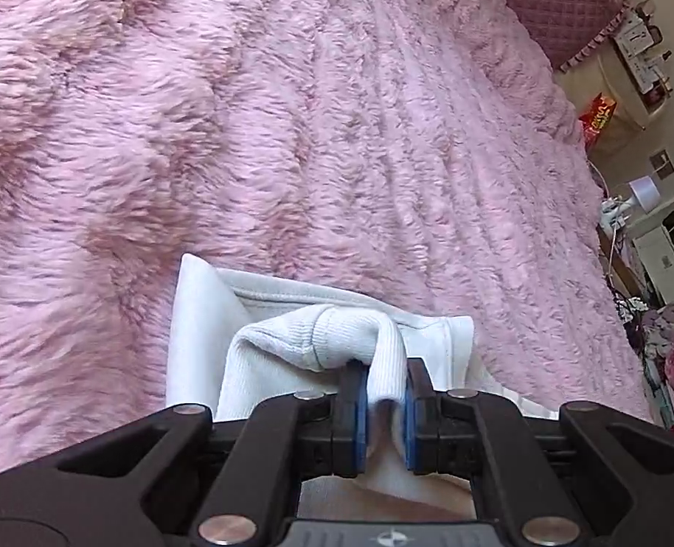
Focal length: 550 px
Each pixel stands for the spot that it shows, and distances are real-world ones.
The straight-line distance between the spot at (672, 255) and the spot at (67, 310) is 2878 mm.
The straight-line distance between the spot at (650, 40) and the spot at (4, 431) is 2203 mm.
The straight-line distance between the spot at (435, 256) and the spot at (207, 343) is 270 mm.
Seen from the camera, the spot at (672, 255) lies at a depth of 2424 mm.
Relative to the camera, the spot at (650, 40) sits at a depth of 1696 mm.
Comparing how far the spot at (4, 431) and the spot at (435, 256) are from the camera, the farther is the spot at (435, 256).
Along the camera's viewing axis, the spot at (67, 310) is 142 mm out.
In camera coordinates, the spot at (207, 343) has a depth of 165 mm.
